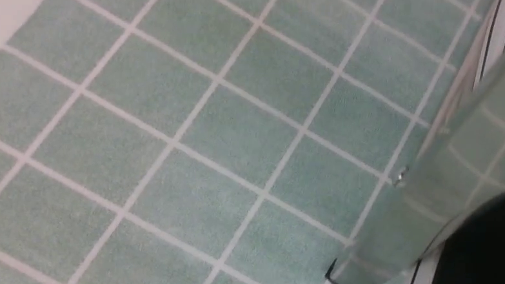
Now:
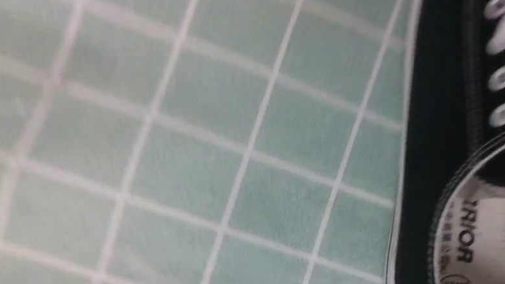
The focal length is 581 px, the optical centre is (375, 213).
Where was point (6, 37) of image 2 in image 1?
out of view
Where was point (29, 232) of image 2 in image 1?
out of view
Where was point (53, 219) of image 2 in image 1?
out of view
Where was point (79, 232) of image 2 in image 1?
out of view
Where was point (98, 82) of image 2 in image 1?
out of view
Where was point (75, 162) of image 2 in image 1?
out of view
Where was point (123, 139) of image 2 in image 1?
out of view
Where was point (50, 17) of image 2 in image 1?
out of view
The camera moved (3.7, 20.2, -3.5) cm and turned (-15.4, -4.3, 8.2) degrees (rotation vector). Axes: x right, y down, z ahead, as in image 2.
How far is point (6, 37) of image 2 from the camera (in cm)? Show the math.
Match in image 1: out of view, so can't triangulate
Depth by eye ≈ 27.3 cm
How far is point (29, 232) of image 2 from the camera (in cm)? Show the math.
Match in image 1: out of view, so can't triangulate
Depth by eye ≈ 27.8 cm
